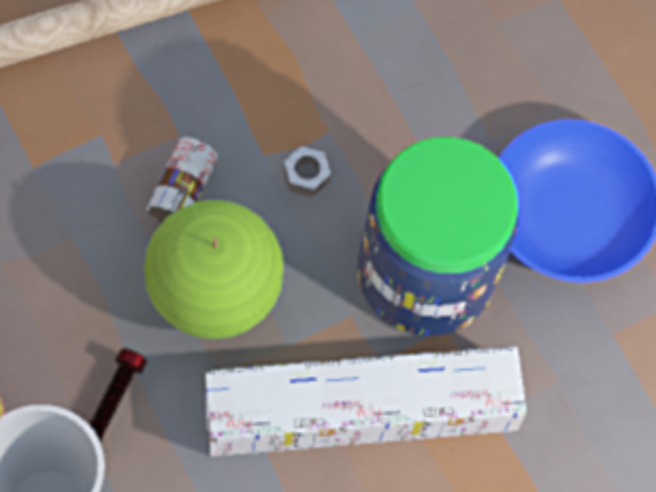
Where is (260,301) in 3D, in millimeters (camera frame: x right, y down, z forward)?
(-39, 32, 1191)

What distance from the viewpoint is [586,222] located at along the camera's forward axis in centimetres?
127.7

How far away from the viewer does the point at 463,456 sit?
48.08 inches

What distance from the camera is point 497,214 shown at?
1151mm

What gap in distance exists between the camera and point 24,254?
1.25 m

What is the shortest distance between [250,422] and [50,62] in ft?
0.92

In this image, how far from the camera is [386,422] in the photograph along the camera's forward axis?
118.7cm

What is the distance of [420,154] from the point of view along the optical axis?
1161 mm

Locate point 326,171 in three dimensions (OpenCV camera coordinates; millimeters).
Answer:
(-1, -46, 1269)

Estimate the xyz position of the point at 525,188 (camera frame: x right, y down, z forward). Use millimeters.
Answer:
(124, -36, 1282)

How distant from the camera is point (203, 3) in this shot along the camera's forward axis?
51.48 inches

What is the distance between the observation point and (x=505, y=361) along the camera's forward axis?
1.21 meters

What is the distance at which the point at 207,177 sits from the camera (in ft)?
4.14
